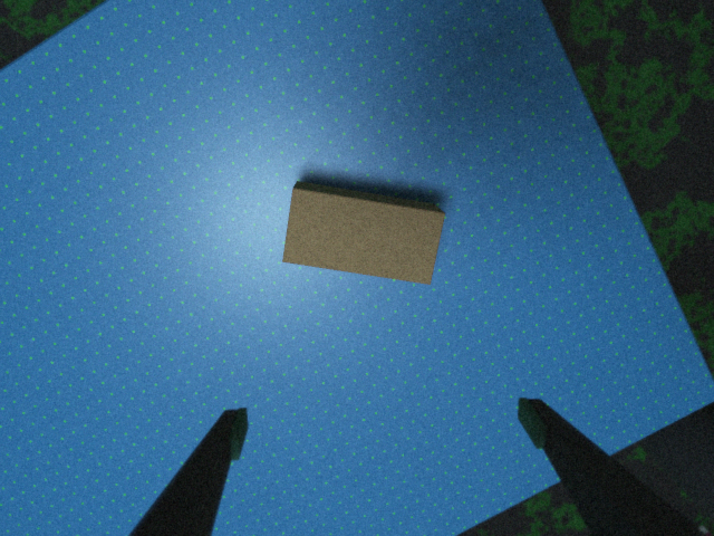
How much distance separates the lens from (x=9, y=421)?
45.0cm

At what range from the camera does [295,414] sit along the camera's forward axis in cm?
46.0

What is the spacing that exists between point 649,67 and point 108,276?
114.1cm

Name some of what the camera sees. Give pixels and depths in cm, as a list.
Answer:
- box (363, 232): 37.7 cm

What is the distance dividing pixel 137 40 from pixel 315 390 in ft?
0.939

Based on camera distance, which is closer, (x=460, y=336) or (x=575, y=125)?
(x=575, y=125)

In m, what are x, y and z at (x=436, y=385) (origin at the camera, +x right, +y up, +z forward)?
(0.065, -0.095, 0.459)

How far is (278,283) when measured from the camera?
43.2cm

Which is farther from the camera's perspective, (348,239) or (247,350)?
(247,350)

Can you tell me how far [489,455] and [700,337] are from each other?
1.068 metres

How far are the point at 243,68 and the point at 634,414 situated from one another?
1.355ft

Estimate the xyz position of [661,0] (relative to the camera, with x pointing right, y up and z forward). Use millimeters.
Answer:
(600, 527, 1117)

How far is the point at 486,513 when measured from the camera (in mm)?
491

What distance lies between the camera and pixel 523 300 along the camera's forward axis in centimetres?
44.4

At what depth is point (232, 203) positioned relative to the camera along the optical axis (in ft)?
1.362

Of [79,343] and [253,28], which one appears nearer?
[253,28]

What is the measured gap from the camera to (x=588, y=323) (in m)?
0.451

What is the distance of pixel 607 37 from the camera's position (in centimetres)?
113.0
